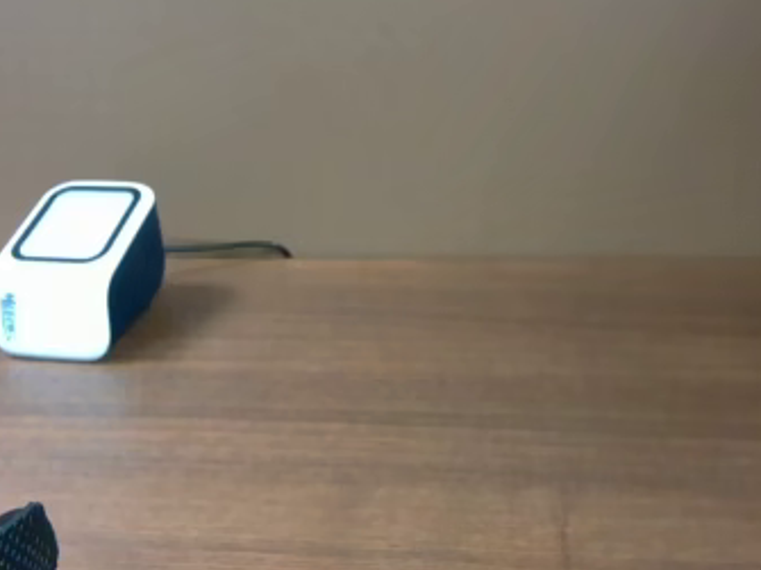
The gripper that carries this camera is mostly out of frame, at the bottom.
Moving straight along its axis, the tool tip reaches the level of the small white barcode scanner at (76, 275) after 36.2 centimetres.
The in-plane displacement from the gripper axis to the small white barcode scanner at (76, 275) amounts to 22.0 centimetres left and 12.7 centimetres down.
